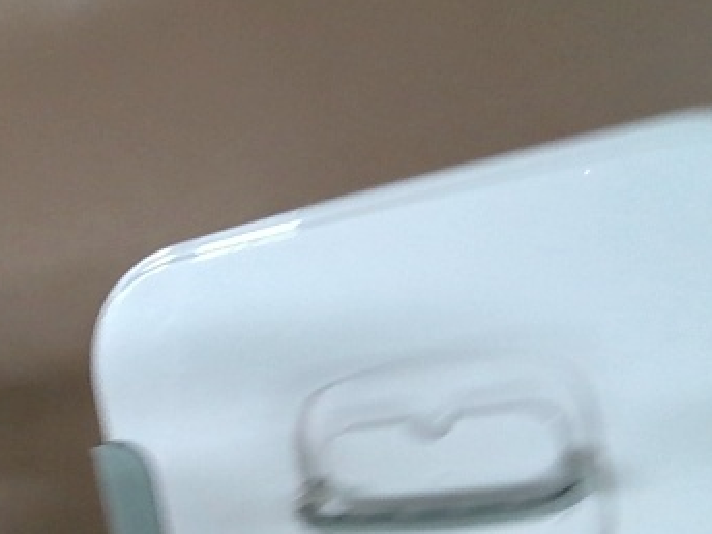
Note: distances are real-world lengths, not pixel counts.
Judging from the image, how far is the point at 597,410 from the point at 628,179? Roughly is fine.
9 cm
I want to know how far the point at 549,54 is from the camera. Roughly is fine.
47 cm
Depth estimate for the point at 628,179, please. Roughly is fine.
31 cm
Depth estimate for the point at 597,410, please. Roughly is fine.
31 cm
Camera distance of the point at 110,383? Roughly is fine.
38 cm
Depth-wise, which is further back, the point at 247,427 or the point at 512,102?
the point at 512,102
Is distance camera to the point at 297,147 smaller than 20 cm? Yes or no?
no
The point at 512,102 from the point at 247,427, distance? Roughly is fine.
24 cm
